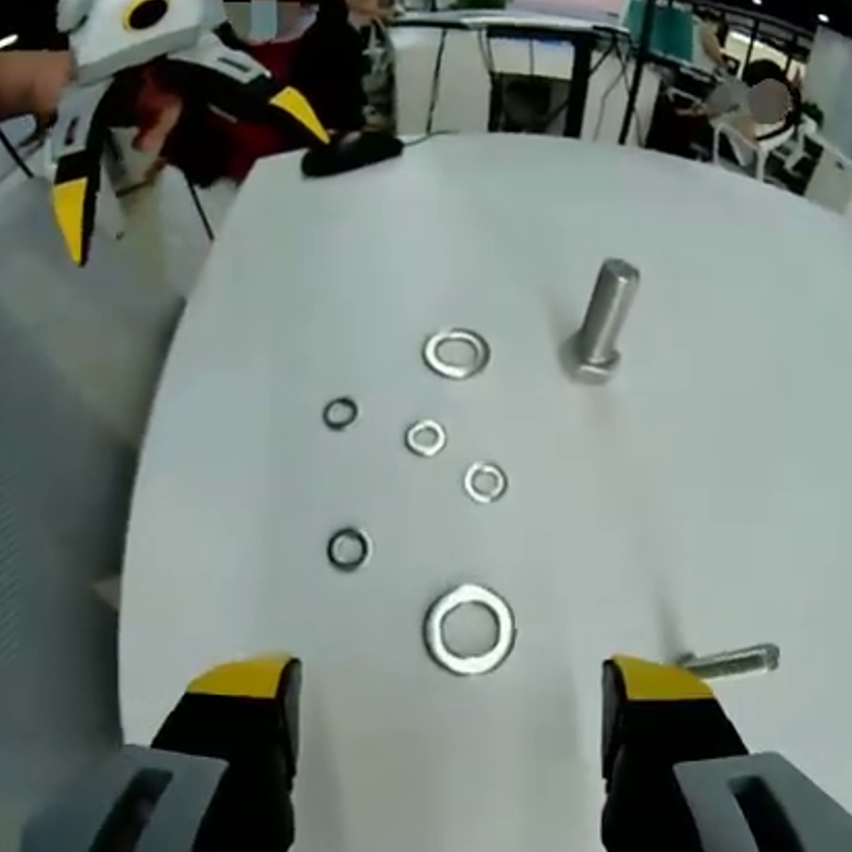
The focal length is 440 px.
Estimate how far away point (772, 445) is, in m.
0.197
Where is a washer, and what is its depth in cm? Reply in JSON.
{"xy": [468, 592], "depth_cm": 16.6}
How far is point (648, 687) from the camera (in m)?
0.082
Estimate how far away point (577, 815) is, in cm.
12.1
